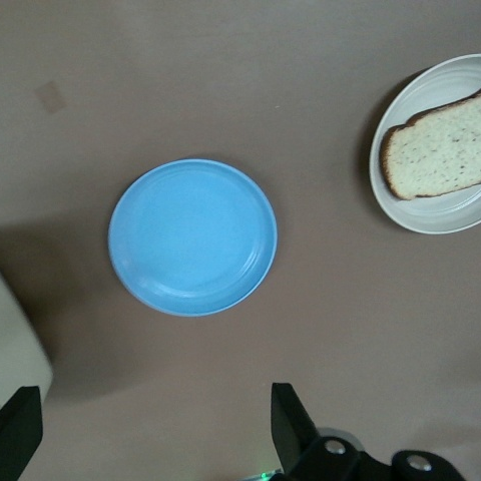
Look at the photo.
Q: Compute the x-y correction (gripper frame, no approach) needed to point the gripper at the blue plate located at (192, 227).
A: 2.1 cm to the right; 5.5 cm up
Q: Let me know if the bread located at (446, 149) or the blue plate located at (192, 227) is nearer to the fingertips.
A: Nearer: the blue plate
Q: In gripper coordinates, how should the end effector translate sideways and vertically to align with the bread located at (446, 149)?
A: 31.0 cm to the right; 14.6 cm up
